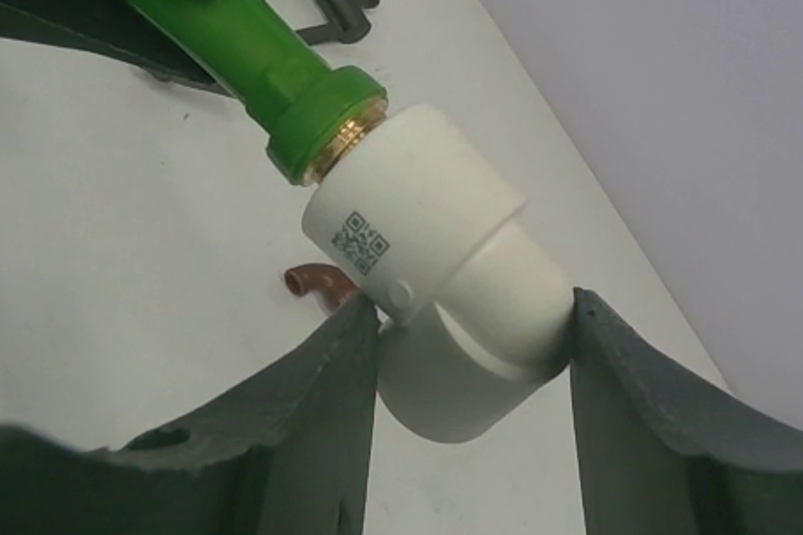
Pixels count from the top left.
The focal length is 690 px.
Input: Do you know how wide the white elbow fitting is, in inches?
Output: 1.4 inches or so.
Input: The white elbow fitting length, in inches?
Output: Approximately 2.3 inches.
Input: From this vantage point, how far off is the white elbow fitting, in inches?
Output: The white elbow fitting sits about 5.0 inches away.
